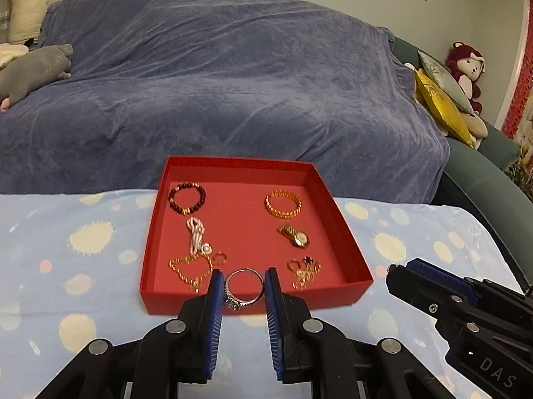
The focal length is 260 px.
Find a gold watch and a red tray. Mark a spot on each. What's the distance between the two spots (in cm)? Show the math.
Gold watch: at (294, 236), depth ≈ 34.2 cm
Red tray: at (344, 240), depth ≈ 31.5 cm
Difference in the image plane ≈ 6.2 cm
Depth difference = 34.2 - 31.5 = 2.7 cm
Total distance = √(difference in the image plane² + depth difference²) = √(6.2² + 2.7²) = 6.8 cm
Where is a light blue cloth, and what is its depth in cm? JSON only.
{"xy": [50, 309], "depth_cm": 21.0}
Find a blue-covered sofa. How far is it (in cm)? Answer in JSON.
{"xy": [203, 93], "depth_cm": 76.4}
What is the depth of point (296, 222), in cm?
37.7
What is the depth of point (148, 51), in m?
0.89
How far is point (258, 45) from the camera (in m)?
0.96
